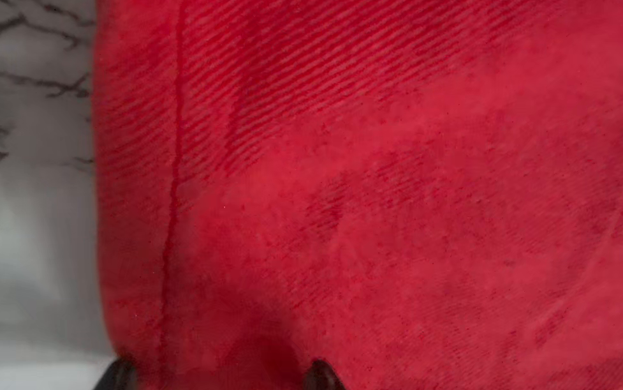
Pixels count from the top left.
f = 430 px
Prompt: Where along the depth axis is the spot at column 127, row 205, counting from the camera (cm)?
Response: 7.5

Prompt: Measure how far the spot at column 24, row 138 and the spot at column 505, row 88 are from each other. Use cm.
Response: 8.6

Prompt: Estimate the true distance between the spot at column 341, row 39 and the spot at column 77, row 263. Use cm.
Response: 6.6

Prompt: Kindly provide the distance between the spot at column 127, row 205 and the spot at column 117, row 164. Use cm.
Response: 0.8

